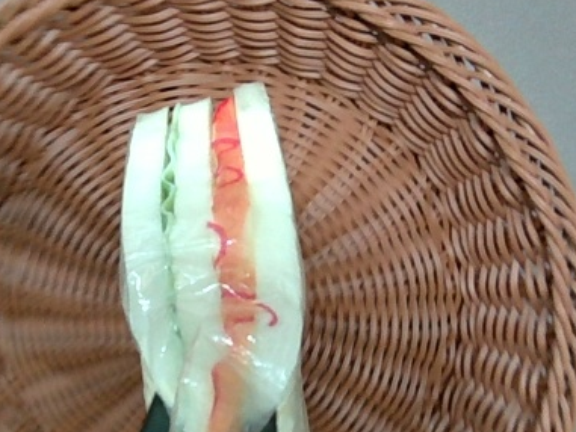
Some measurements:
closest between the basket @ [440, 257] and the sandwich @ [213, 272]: sandwich
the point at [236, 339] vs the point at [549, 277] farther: point at [549, 277]
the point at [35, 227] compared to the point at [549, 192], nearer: point at [549, 192]
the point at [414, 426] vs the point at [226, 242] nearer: point at [226, 242]
